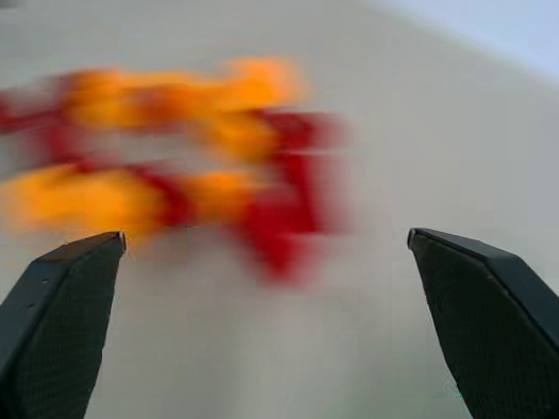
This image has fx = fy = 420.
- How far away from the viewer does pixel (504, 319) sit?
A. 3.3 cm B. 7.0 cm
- B
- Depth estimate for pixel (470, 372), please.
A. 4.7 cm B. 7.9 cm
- B
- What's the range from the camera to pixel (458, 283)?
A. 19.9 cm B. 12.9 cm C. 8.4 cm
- C
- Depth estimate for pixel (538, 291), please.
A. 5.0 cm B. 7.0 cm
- B
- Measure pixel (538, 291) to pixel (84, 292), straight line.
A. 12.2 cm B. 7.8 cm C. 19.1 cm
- B
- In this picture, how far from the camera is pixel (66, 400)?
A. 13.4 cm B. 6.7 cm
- B
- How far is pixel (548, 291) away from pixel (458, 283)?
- 1.6 cm.
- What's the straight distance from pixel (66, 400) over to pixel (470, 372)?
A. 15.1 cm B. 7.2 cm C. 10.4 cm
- B
